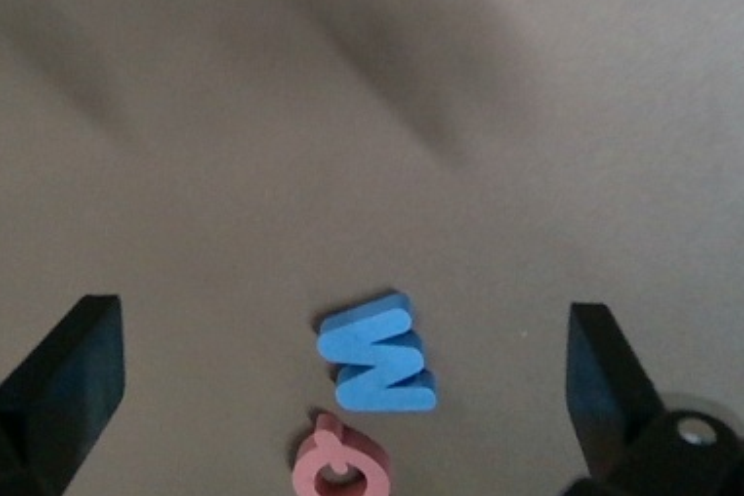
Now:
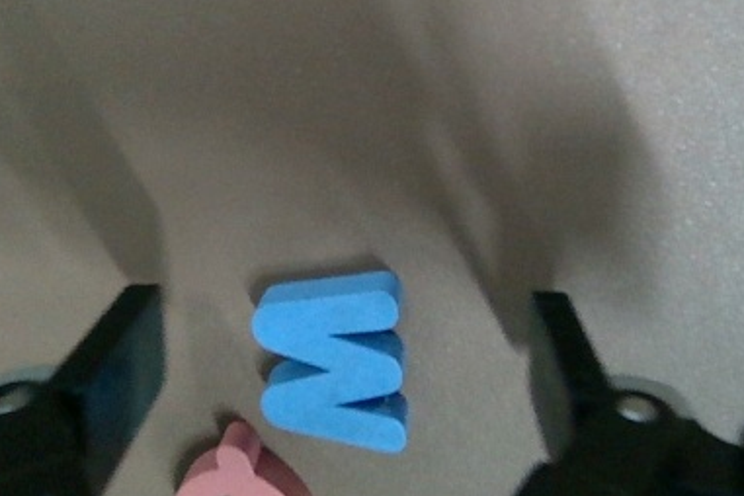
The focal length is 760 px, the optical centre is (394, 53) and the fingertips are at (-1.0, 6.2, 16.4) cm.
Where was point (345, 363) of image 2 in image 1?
[385, 358]
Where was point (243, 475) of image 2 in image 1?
[335, 447]
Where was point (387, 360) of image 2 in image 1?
[412, 350]
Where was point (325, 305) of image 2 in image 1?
[364, 324]
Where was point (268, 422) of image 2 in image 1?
[344, 409]
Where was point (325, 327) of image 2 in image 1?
[367, 338]
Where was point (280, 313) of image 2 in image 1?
[334, 336]
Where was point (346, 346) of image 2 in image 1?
[383, 348]
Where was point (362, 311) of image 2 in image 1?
[389, 322]
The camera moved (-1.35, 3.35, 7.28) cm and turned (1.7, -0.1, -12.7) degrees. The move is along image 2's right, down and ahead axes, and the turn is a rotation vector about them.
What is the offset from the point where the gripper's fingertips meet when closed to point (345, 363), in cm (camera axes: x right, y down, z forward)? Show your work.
Match in image 1: (385, 358)
Lens distortion: small
With the camera's turn undone = (385, 358) rotated by (-1.7, 0.1, 12.7) degrees = (316, 375)
Disparity in x = 316 - 345 = -29 px
Pixels from centre = 316 - 394 = -78 px
Depth = (focal length * move right - pixels from centre * move ahead) / disparity = (760 * (-1.35) - (-78) * 7.28) / (-29) = (-1026 - (-567.84)) / (-29) = -458.16 / (-29) = 15.8 cm
Right of the camera = (x - centre x) * depth / focal length = (345 - 394) * 15.8 / 760 = -1.0 cm
Down from the camera = (y - centre y) * depth / focal length = (363 - 53) * 15.8 / 760 = 6.4 cm
From the fingertips = (right, down, depth) - fingertips = (-1.0, 6.4, 15.8) - (-1.0, 6.2, 16.4) = (0.0, 0.2, -0.6) cm
Between the fingers? yes
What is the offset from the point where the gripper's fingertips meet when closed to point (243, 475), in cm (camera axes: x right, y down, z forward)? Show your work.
Match in image 1: (335, 447)
Lens distortion: small
With the camera's turn undone = (335, 447) rotated by (-1.7, 0.1, 12.7) degrees = (246, 453)
Disparity in y = 453 - 475 = -22 px
Pixels from centre = 453 - 53 = 400 px
Depth = (focal length * move down - pixels from centre * move ahead) / disparity = (760 * 3.35 - 400 * 7.28) / (-22) = (2546 - 2912) / (-22) = -366 / (-22) = 16.6 cm
Right of the camera = (x - centre x) * depth / focal length = (243 - 394) * 16.6 / 760 = -3.3 cm
Down from the camera = (y - centre y) * depth / focal length = (475 - 53) * 16.6 / 760 = 9.2 cm
From the fingertips = (right, down, depth) - fingertips = (-3.3, 9.2, 16.6) - (-1.0, 6.2, 16.4) = (-2.3, 3.0, 0.2) cm
Between the fingers? no
